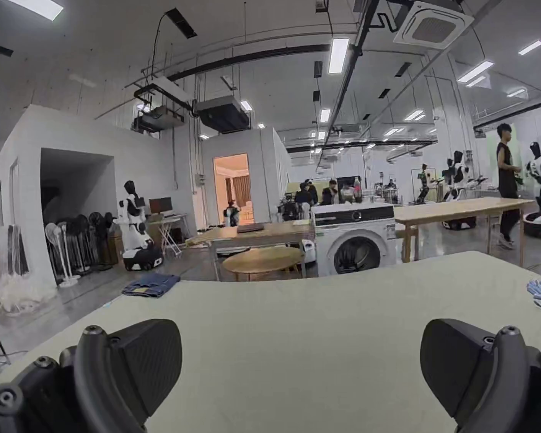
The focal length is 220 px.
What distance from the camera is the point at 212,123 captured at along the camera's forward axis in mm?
5445

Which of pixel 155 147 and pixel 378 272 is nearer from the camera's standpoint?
pixel 378 272

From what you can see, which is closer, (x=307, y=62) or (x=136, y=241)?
(x=136, y=241)

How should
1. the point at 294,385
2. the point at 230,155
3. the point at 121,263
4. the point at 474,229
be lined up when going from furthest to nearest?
the point at 230,155
the point at 121,263
the point at 474,229
the point at 294,385

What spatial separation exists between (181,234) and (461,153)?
6868 mm

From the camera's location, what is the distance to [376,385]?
330 millimetres

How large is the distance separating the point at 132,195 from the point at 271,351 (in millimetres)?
3770

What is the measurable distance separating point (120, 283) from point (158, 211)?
8.494ft

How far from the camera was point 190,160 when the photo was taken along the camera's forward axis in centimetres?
593.3

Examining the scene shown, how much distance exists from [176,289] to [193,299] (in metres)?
0.184

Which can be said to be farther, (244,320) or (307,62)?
(307,62)

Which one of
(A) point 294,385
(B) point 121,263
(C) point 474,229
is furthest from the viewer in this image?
(B) point 121,263

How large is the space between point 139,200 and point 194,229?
270.7cm

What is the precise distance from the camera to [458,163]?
306.3cm

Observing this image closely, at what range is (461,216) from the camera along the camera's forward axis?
4.061 ft

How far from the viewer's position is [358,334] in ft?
1.740

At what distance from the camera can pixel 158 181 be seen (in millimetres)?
5530

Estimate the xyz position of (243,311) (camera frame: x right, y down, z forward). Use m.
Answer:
(-0.107, 0.360, 0.777)

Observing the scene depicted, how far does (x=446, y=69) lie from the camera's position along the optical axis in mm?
4208

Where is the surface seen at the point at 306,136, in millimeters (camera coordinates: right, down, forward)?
(1332, -3077, 7881)

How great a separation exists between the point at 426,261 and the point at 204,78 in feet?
23.636

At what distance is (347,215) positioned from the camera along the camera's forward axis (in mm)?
1405

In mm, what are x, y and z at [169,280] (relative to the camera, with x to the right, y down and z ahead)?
(-554, 344, 1080)
